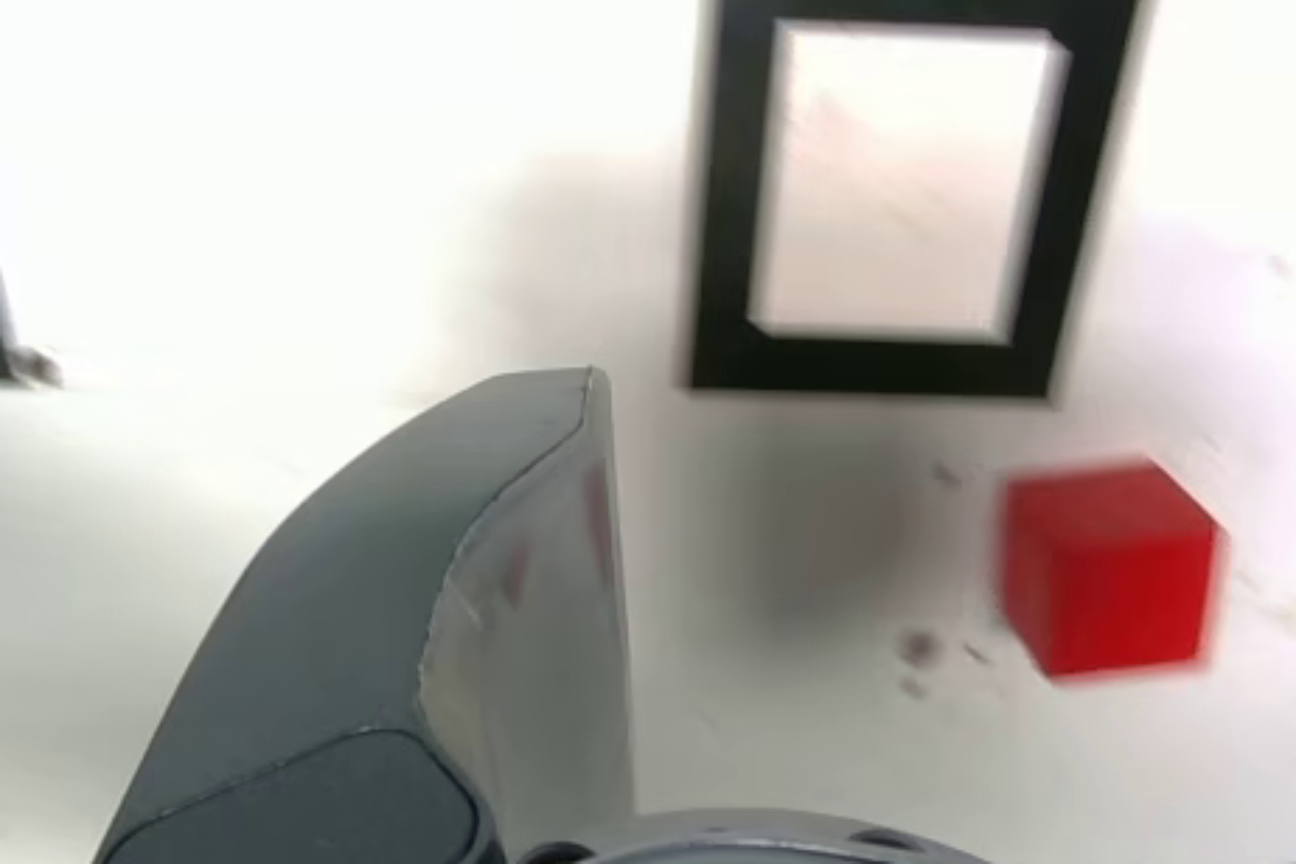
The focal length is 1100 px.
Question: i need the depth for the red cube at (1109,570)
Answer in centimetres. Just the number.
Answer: 25.7

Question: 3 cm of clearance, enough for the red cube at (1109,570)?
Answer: no

